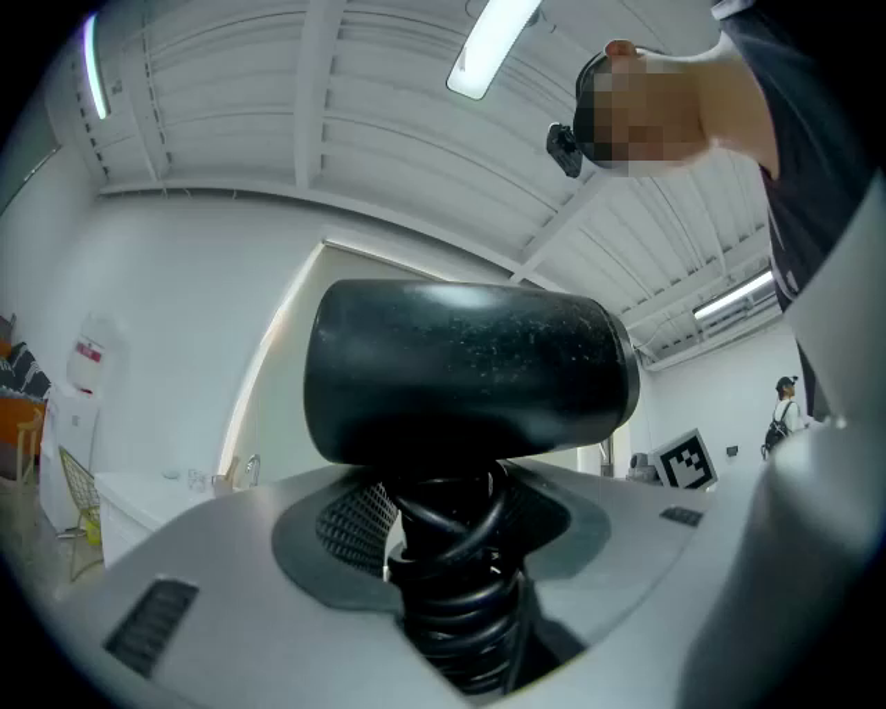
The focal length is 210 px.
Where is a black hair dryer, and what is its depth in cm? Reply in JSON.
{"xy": [471, 367], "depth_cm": 7.1}
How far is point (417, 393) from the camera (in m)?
0.069
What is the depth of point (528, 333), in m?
0.077
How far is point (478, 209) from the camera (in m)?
1.555
